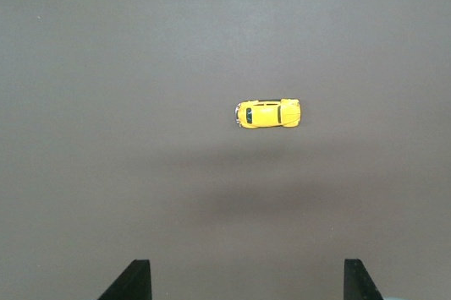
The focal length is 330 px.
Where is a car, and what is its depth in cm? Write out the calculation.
Pixel: (271, 111)
Opposite edges: (235, 114), (300, 112)
Apparent span = sqrt((300 - 235)**2 + (114 - 112)**2) = 65 px
Physical span ~ 10.8 cm
Distance = focal length * physical span / apparent span = 330 * 10.8 / 65 = 54.8 cm
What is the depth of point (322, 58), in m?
0.545
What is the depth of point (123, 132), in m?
0.557
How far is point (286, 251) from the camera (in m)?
0.620
